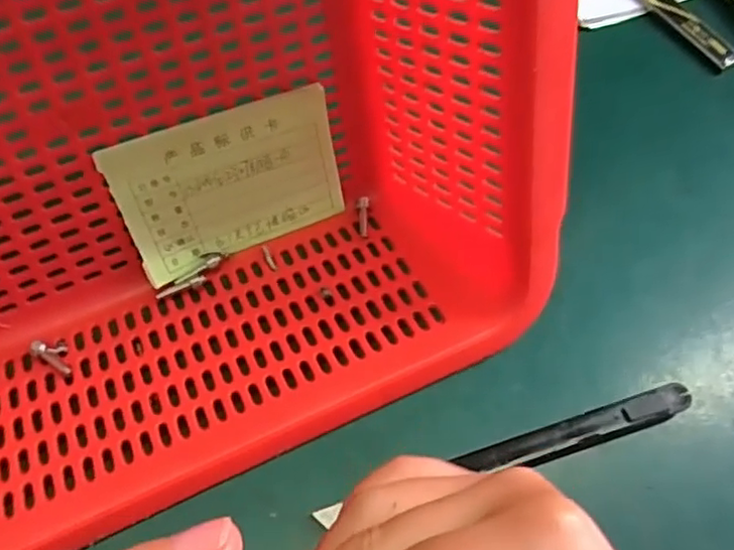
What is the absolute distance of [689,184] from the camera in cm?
32.9

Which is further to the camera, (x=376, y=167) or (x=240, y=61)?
(x=376, y=167)

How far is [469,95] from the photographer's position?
0.229 metres

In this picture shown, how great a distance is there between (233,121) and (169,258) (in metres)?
0.068

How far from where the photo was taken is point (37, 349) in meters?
0.266

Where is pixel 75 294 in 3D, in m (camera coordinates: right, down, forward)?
(-0.128, 0.009, 0.278)

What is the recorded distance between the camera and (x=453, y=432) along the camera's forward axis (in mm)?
265

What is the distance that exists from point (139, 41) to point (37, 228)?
87mm

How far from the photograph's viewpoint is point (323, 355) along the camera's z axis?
265 mm

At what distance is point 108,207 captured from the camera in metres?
0.264

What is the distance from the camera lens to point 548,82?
205 millimetres

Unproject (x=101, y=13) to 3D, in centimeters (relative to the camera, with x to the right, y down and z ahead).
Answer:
(-9.4, -9.2, 22.4)

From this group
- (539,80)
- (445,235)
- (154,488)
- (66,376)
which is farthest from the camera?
(445,235)

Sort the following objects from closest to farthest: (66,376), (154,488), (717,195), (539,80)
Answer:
(539,80) < (154,488) < (66,376) < (717,195)

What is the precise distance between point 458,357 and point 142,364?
0.131m

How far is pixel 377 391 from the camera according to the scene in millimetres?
257

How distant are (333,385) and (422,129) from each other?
0.110 meters

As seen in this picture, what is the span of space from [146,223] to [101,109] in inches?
2.02

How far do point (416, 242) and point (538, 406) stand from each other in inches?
3.49

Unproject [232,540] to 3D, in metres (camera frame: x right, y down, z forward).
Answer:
(-0.027, 0.054, 0.130)

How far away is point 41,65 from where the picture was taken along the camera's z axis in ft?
0.744
